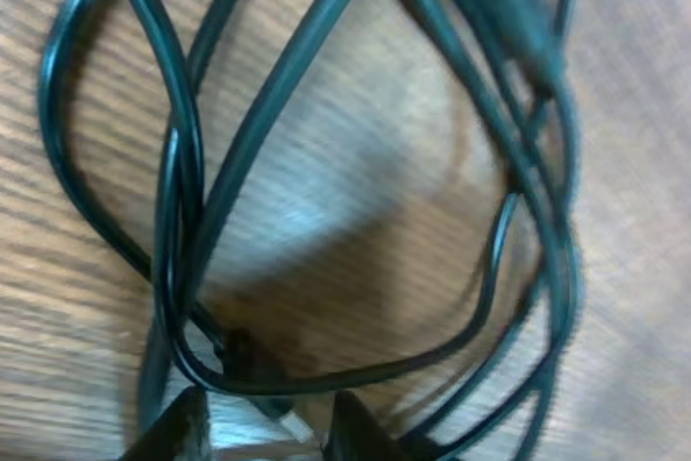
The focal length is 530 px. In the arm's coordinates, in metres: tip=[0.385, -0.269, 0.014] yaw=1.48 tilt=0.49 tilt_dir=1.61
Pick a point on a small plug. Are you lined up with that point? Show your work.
Small plug: pixel (251, 365)
Going straight down, the gripper lands at: (226, 354)
Gap right in the image ≈ 0.006 m
Gap up in the image ≈ -0.004 m
Image right, in the arm's axes = (cos(yaw), sin(yaw)) = (cos(1.48), sin(1.48)) = (0.091, 0.996)
Image up, in the arm's axes = (-sin(yaw), cos(yaw)) = (-0.996, 0.091)
Move = gap right × image right + gap up × image up = 0.006 × (0.091, 0.996) + (-0.004) × (-0.996, 0.091) = (0.005, 0.006) m
Target = tip + move = (0.385, -0.269) + (0.005, 0.006) = (0.390, -0.263) m
Length of the move = √(0.005² + 0.006²) = 0.008 m
Lined up (within 0.02 m)? 0.008 < 0.02, so yes
